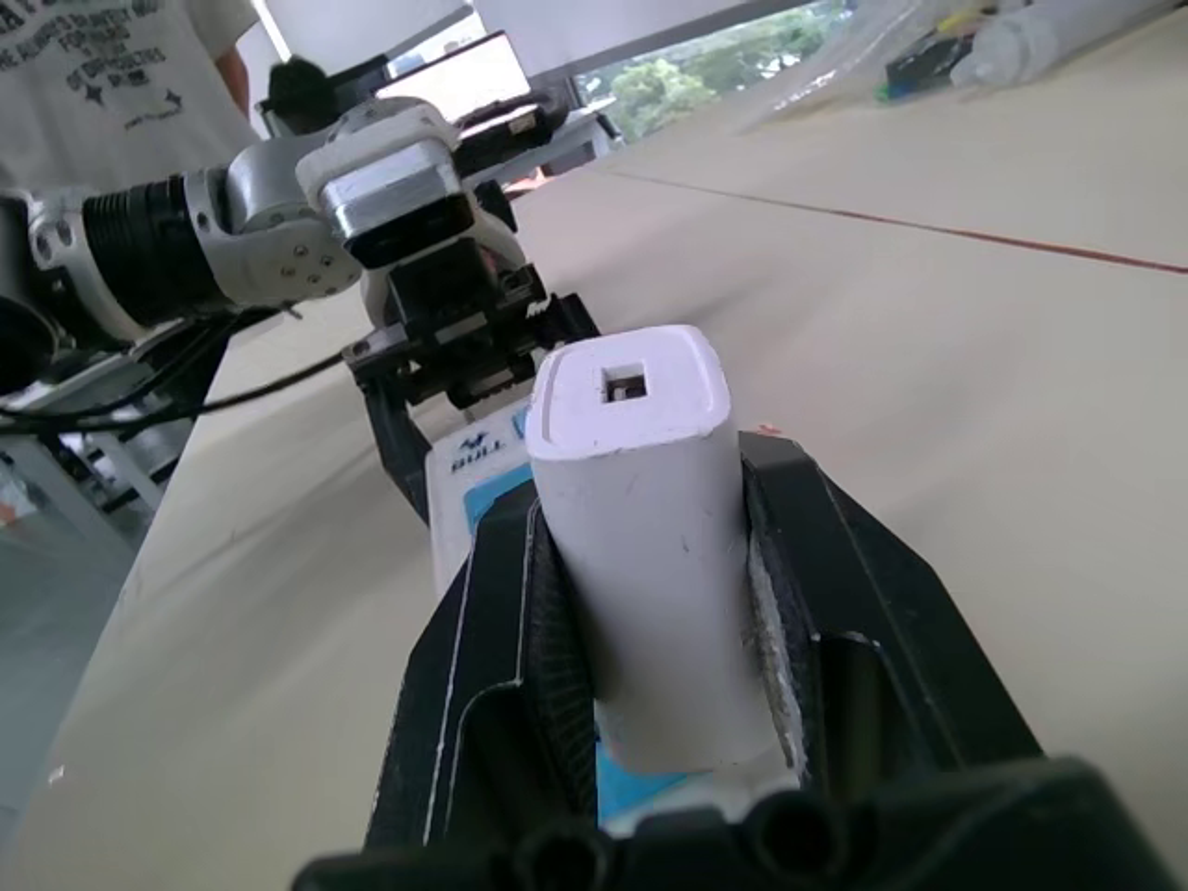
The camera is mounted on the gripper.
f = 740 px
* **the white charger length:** 5.3 centimetres.
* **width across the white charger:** 1.9 centimetres.
